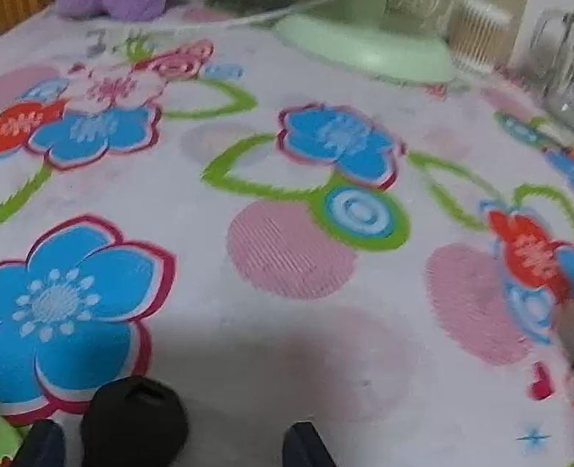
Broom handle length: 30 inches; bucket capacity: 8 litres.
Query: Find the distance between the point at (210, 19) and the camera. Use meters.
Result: Roughly 0.401 m
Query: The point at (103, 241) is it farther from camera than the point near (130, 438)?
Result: Yes
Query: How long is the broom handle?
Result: The broom handle is 30 inches long.
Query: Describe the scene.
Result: A white cloth with a bright floral print fills most of the view, decorated with flowers, leaf outlines and striped pink circles. Some objects sit along its far edge, including one with a pale green round base. Dark, rounded parts show at the bottom of the photo.
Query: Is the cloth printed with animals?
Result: No, it's printed with flowers.
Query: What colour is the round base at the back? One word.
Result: Green
